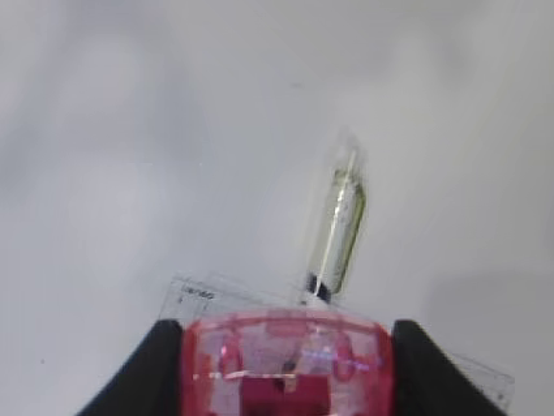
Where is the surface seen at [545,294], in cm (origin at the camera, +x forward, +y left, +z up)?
(28.2, -11.9, -3.8)

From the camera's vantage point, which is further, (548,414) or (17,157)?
(548,414)

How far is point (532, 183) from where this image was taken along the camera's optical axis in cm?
27.6

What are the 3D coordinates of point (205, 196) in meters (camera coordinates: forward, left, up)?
(0.260, 0.029, 0.005)

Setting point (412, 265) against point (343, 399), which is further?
point (412, 265)

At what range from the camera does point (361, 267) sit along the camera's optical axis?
0.889 ft

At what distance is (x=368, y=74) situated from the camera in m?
0.262

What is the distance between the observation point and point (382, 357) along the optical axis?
0.106m

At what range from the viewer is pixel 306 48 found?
258 millimetres

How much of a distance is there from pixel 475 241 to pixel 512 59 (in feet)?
0.259

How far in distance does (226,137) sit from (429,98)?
0.086 metres

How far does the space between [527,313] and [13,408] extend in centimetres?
21.9

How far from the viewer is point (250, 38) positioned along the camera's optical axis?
25.5cm

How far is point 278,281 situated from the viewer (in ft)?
0.876

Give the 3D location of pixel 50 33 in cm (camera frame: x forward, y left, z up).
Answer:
(24.6, 8.6, 6.7)

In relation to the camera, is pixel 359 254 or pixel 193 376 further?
pixel 359 254

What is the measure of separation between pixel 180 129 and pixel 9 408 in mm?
130

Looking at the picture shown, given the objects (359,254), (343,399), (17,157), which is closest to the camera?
(343,399)

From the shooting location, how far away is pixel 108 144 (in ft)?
0.832

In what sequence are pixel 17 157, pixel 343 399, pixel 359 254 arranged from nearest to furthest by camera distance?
pixel 343 399, pixel 17 157, pixel 359 254

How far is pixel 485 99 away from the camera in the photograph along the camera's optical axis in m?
0.269

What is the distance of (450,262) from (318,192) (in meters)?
0.066

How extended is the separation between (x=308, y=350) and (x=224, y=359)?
14 millimetres
